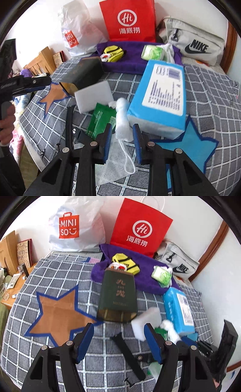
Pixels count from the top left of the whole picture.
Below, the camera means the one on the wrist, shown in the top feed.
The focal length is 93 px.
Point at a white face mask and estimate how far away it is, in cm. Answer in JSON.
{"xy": [122, 120], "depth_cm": 14.3}
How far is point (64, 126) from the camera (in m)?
0.194
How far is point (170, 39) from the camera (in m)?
0.292
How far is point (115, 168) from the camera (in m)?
0.131
